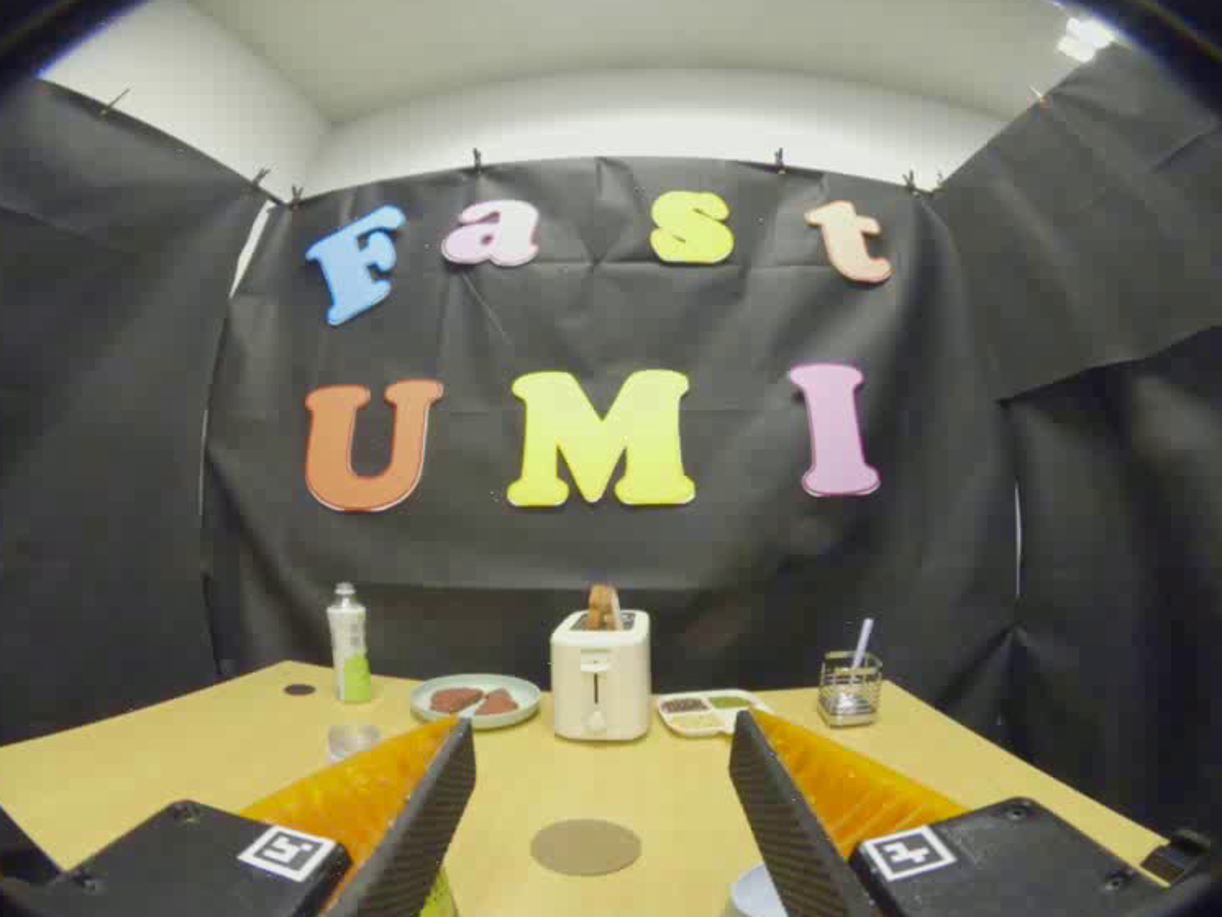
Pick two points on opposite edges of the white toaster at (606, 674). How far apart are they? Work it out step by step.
Physical span ≈ 12.2 cm
Edge pixels: (551, 676), (648, 673)
Apparent span = √((648 − 551)² + (676 − 673)²) = 97 px
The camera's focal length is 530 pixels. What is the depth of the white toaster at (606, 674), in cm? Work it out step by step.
Distance = focal length × physical span / apparent span = 530 × 12.2 / 97 = 66.7 cm
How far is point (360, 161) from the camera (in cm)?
112.6
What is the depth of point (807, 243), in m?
0.981
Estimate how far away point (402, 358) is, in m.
1.020
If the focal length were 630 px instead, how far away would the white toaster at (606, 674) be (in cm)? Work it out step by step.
Distance = focal length × physical span / apparent span = 630 × 12.2 / 97 = 79.2 cm
